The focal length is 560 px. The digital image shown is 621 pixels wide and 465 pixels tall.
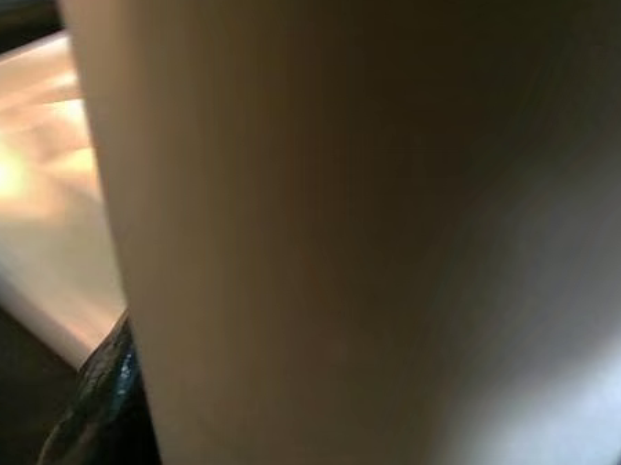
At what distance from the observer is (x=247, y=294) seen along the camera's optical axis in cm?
5.2

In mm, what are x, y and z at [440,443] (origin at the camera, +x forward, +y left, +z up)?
(59, -13, -21)

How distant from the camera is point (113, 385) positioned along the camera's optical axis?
0.063m

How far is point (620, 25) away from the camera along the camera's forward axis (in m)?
0.041

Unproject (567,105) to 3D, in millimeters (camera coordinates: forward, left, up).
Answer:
(43, -20, 10)

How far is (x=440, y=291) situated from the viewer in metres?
0.050

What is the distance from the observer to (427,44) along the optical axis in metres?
0.040

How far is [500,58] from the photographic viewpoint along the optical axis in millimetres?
41

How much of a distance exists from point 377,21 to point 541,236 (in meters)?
0.023

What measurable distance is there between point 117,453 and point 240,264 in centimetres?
2.7

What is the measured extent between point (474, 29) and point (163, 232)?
33 mm

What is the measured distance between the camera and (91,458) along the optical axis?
0.194 feet

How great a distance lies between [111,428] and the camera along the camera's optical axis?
6.1 centimetres

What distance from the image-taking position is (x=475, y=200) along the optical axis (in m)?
0.046

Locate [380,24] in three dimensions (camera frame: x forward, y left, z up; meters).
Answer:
(0.040, -0.005, 0.015)

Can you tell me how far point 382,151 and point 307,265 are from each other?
0.012 m

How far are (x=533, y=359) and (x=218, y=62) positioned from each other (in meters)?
0.040
